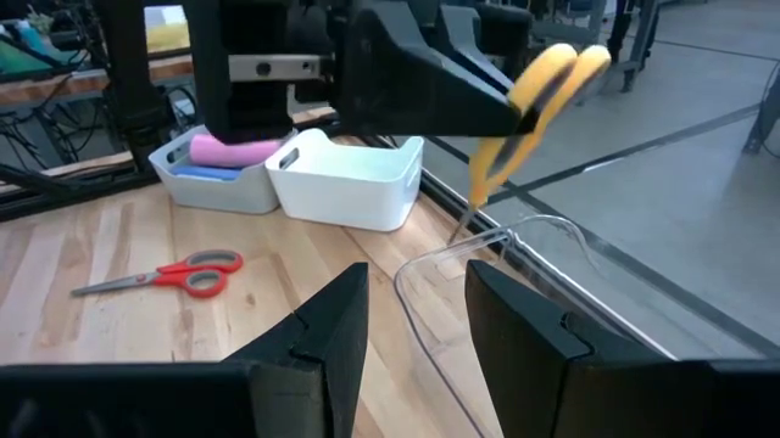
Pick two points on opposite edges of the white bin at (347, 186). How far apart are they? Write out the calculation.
True size ≈ 19.7 cm
Edge pixels: (270, 174), (418, 185)
Size in pixels = √((418 − 270)² + (185 − 174)²) = 148 px
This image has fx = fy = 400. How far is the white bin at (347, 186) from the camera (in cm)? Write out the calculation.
Distance = focal length × true size ÷ size in pixels = 400 × 19.7 ÷ 148 = 53.2 cm
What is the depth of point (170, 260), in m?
0.506
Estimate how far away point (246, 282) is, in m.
0.463
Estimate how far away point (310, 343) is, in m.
0.063
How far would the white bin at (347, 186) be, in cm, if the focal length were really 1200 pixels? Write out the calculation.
Distance = focal length × true size ÷ size in pixels = 1200 × 19.7 ÷ 148 = 159.7 cm
